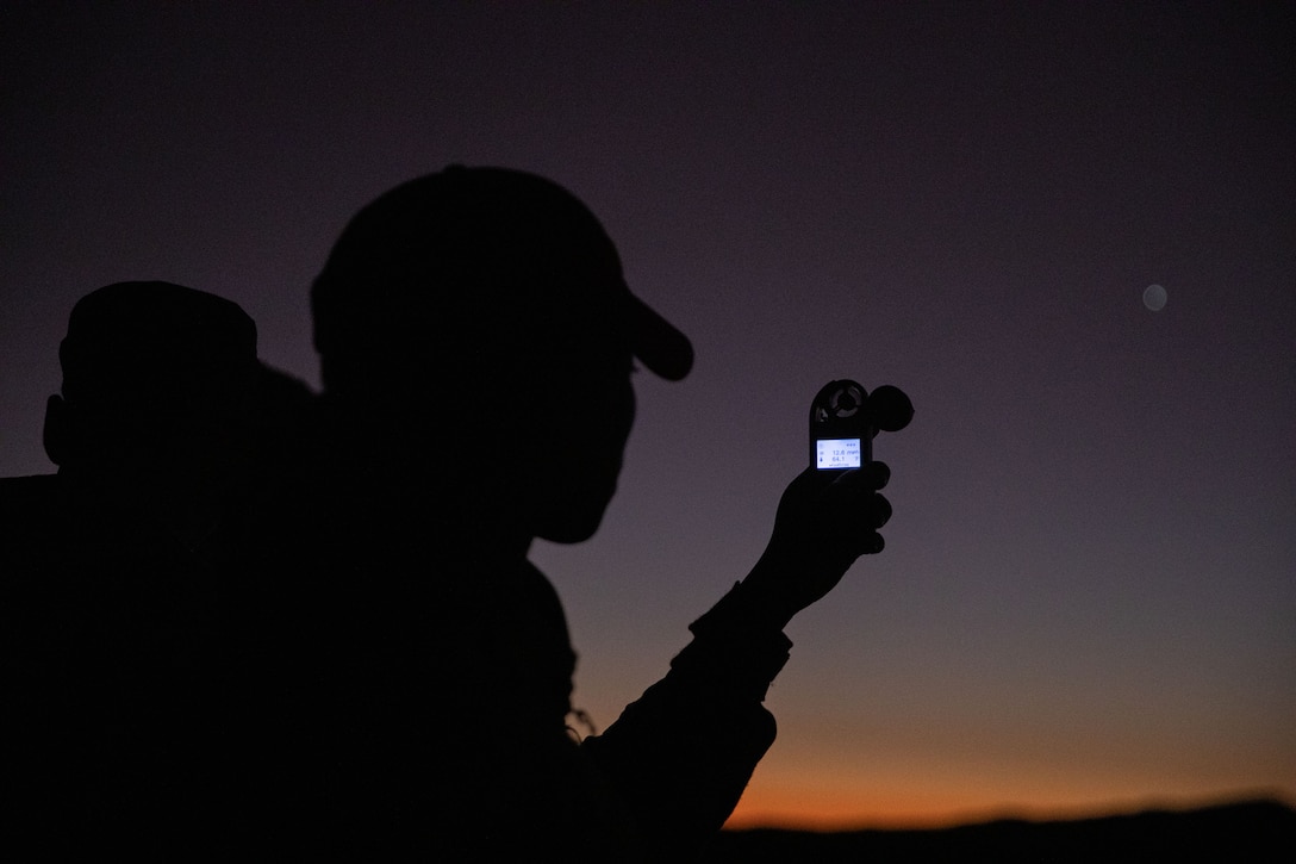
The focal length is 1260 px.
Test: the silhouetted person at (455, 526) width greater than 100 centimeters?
No.
